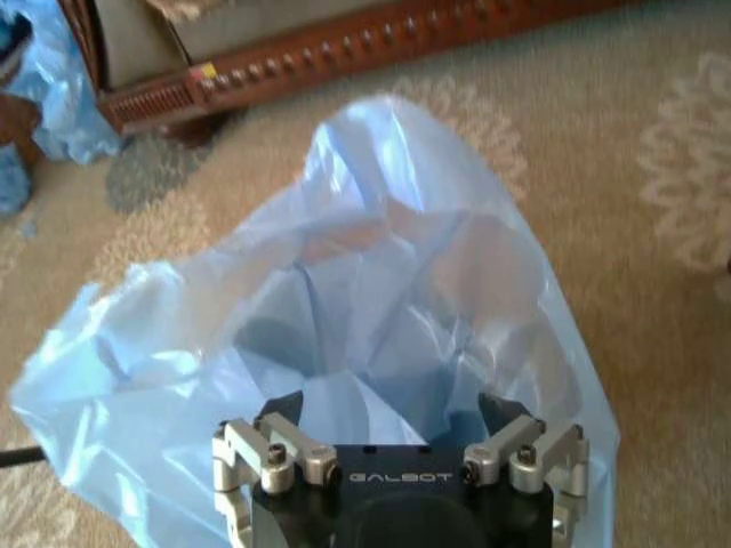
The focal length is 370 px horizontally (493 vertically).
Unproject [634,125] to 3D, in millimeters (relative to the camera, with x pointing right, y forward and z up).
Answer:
(416, 577, 184)

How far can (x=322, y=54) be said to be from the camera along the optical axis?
0.690m

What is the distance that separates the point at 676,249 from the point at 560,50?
14.11 inches

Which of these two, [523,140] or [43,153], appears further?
[43,153]

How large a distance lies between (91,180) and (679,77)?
1.314 metres

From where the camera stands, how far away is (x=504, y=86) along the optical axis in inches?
27.30

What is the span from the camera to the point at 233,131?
90.0 centimetres

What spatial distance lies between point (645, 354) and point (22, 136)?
1.542m

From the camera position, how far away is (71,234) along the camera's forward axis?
0.916m

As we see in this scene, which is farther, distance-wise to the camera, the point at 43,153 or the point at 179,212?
the point at 43,153

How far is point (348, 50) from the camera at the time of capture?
680 millimetres

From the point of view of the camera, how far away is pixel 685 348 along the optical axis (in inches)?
17.08

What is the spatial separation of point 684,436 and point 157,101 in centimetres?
99.0

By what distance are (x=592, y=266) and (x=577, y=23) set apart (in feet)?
1.352

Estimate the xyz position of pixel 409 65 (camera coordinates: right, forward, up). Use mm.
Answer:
(86, 791, 346)

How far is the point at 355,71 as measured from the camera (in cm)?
70.6

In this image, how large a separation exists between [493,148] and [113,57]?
76.2cm

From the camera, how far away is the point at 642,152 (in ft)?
1.815

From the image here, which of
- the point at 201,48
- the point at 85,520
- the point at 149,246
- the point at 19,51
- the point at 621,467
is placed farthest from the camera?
the point at 19,51

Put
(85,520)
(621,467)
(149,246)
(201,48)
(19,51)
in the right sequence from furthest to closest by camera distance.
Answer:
(19,51) → (149,246) → (201,48) → (85,520) → (621,467)

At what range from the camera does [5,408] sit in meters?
0.736

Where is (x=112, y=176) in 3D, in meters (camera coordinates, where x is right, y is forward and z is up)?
(-0.684, 0.982, 0.210)

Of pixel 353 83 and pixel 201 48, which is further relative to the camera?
pixel 353 83
